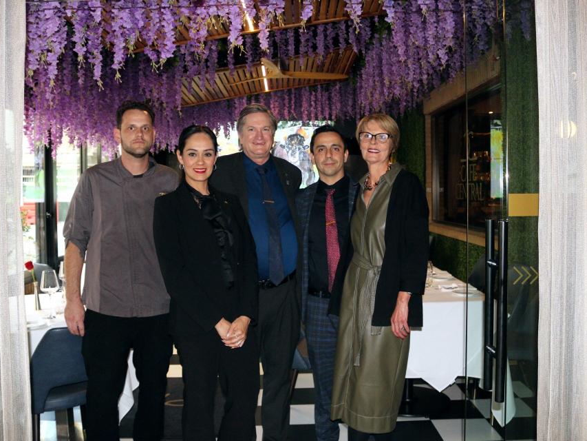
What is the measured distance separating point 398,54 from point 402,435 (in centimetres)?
379

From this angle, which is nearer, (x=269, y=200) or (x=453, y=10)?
(x=269, y=200)

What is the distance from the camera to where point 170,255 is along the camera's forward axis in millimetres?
2142

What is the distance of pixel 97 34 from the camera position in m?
3.89

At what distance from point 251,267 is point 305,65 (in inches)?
166

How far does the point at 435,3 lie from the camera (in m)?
3.85

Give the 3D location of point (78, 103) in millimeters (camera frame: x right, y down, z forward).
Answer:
(-2538, -1386, 6148)

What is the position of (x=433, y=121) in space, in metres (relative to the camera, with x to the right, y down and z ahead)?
(1.75, -1.24, 6.59)

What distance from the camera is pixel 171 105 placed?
6.63 metres

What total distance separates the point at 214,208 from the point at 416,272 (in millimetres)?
888

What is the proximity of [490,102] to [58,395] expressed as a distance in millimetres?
2176

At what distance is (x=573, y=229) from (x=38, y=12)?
3538 millimetres

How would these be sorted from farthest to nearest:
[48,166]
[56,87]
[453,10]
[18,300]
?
[48,166] > [56,87] > [453,10] > [18,300]

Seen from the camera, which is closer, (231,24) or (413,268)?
(413,268)

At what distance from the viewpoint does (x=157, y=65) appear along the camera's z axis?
5.31 meters

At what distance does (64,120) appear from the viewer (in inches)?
254

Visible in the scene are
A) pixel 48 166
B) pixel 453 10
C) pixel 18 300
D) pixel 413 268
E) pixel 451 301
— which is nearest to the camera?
pixel 18 300

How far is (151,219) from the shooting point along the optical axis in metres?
2.38

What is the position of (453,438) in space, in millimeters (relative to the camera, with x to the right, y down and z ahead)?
(870, 1183, 2851)

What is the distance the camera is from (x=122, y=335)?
2297 millimetres

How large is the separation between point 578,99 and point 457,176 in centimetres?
434

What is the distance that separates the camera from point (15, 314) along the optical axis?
5.09ft
